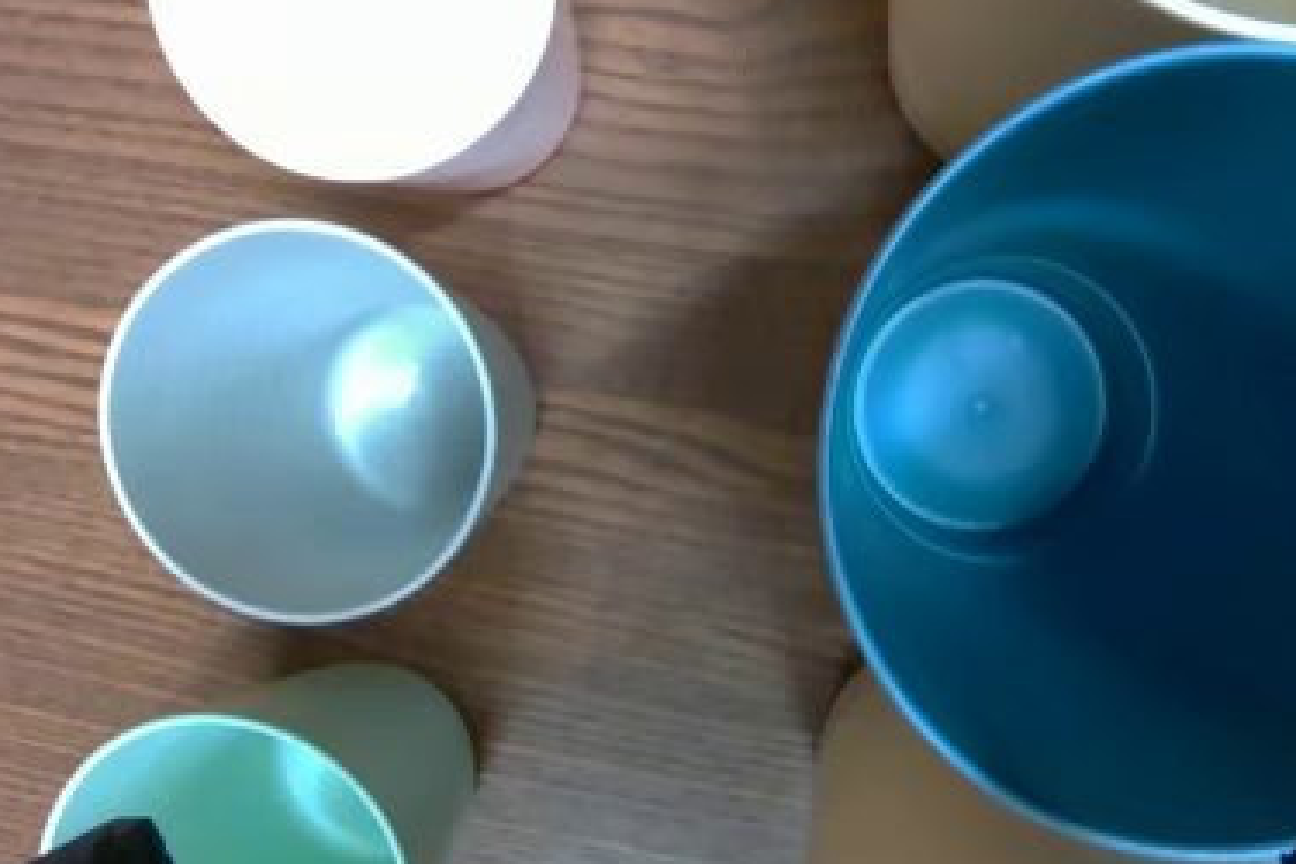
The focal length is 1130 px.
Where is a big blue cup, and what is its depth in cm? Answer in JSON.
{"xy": [1238, 430], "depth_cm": 21.6}
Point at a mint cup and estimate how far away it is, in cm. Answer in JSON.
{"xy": [302, 789], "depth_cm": 30.4}
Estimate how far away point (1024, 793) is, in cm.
12.7
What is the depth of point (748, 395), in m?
0.290
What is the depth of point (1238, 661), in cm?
17.3
